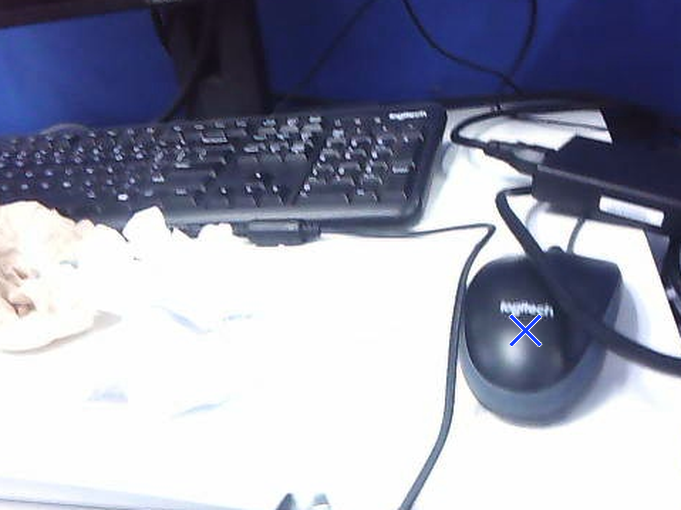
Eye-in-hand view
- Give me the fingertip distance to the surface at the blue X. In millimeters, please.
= 160
